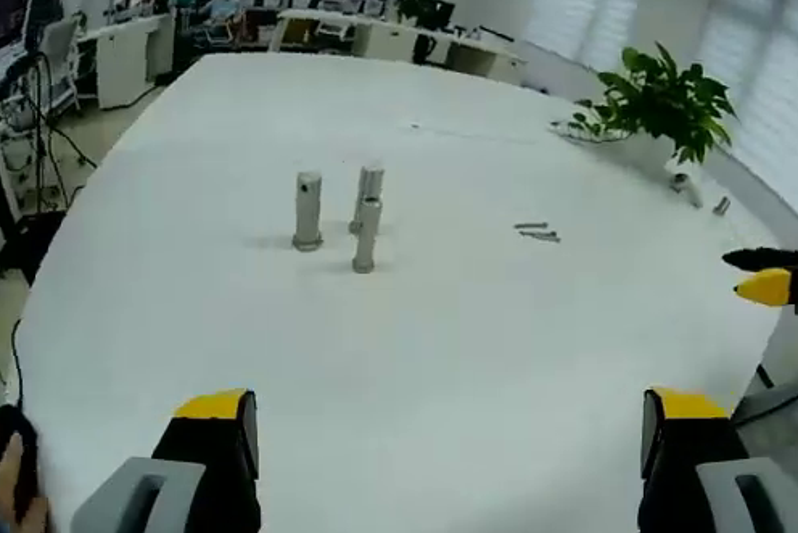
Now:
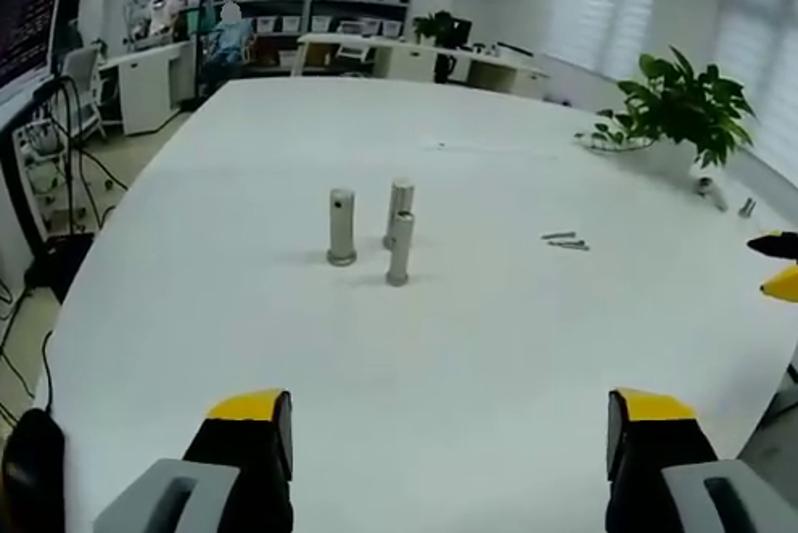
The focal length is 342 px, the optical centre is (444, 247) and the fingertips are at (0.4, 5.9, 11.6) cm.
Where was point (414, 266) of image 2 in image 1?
[382, 253]
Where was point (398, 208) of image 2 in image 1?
[366, 193]
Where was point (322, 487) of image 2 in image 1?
[292, 483]
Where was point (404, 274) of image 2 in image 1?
[370, 261]
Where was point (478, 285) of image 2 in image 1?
[444, 274]
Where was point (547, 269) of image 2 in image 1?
[518, 260]
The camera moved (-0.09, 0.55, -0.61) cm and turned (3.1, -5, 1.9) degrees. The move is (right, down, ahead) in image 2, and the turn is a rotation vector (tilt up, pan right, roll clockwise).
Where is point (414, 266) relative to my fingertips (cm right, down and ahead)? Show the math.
In image 1: (382, 253)
Lens distortion: small
Corrected for the turn = (382, 253) rotated by (-3.1, 5, -1.9) degrees = (413, 273)
Shift in y = 273 - 266 = 7 px, too small to triangulate
Depth by eye ≈ 30.2 cm
Right of the camera = (x - centre x) * depth / focal length = (414 - 444) * 30.2 / 342 = -2.6 cm
Down from the camera = (y - centre y) * depth / focal length = (266 - 247) * 30.2 / 342 = 1.7 cm
From the fingertips = (right, down, depth) - fingertips = (-2.6, 1.7, 30.2) - (0.4, 5.9, 11.6) = (-3.0, -4.2, 18.6) cm
If I closed now, would that point be between the fingertips? no
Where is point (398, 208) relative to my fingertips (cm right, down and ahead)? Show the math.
In image 1: (366, 193)
Lens distortion: small
Corrected for the turn = (366, 193) rotated by (-3.1, 5, -1.9) degrees = (396, 215)
Shift in y = 215 - 208 = 7 px, too small to triangulate
Depth by eye ≈ 29.2 cm
Right of the camera = (x - centre x) * depth / focal length = (398 - 444) * 29.2 / 342 = -3.9 cm
Down from the camera = (y - centre y) * depth / focal length = (208 - 247) * 29.2 / 342 = -3.3 cm
From the fingertips = (right, down, depth) - fingertips = (-3.9, -3.3, 29.2) - (0.4, 5.9, 11.6) = (-4.3, -9.2, 17.6) cm
If I closed now, would that point be between the fingertips? no
